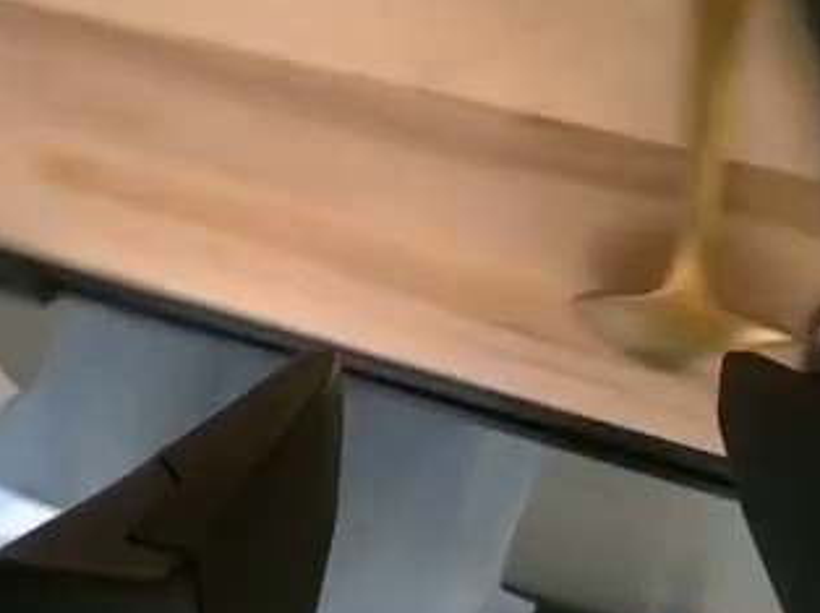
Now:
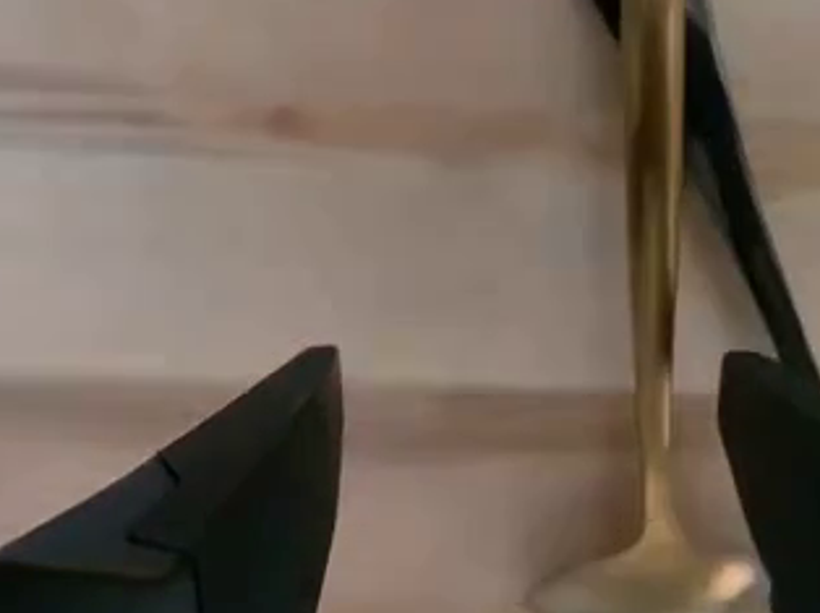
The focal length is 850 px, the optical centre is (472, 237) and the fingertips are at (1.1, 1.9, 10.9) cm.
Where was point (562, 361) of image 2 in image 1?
[627, 106]
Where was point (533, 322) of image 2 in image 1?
[599, 66]
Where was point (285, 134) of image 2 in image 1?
out of view
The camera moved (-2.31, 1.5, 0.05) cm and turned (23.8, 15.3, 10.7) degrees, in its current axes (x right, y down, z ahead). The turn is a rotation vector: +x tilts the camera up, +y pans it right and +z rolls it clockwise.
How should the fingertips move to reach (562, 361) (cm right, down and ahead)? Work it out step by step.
Same point in image 1: (627, 106)
Lens distortion: small
Corrected for the turn = (627, 106) rotated by (-23.8, -15.3, -10.7) degrees = (404, 460)
Shift in x = 404 − 562 = -158 px
Pixels from centre = 404 − 472 = -68 px
Depth = (focal length × move right − pixels from centre × move ahead) ÷ shift = (850 × (-2.31) − (-68) × 0.05) ÷ (-158) = (-1963.5 − (-3.4)) ÷ (-158) = -1960.1 ÷ (-158) = 12.4 cm
Right of the camera = (x − centre x) × depth ÷ focal length = (562 − 472) × 12.4 ÷ 850 = 1.3 cm
Down from the camera = (y − centre y) × depth ÷ focal length = (361 − 237) × 12.4 ÷ 850 = 1.8 cm
Offset = (right, down, depth) − fingertips = (1.3, 1.8, 12.4) − (1.1, 1.9, 10.9) = (0.2, -0.1, 1.5) cm
Would the fingertips close on that exact spot? maybe
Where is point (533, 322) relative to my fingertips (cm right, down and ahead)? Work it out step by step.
Same point in image 1: (599, 66)
Lens distortion: small
Corrected for the turn = (599, 66) rotated by (-23.8, -15.3, -10.7) degrees = (368, 425)
Shift in x = 368 − 533 = -165 px
Pixels from centre = 368 − 472 = -104 px
Depth = (focal length × move right − pixels from centre × move ahead) ÷ shift = (850 × (-2.31) − (-104) × 0.05) ÷ (-165) = (-1963.5 − (-5.2)) ÷ (-165) = -1958.3 ÷ (-165) = 11.9 cm
Right of the camera = (x − centre x) × depth ÷ focal length = (533 − 472) × 11.9 ÷ 850 = 0.9 cm
Down from the camera = (y − centre y) × depth ÷ focal length = (322 − 237) × 11.9 ÷ 850 = 1.2 cm
Offset = (right, down, depth) − fingertips = (0.9, 1.2, 11.9) − (1.1, 1.9, 10.9) = (-0.2, -0.7, 1.0) cm
Would the fingertips close on that exact spot? maybe
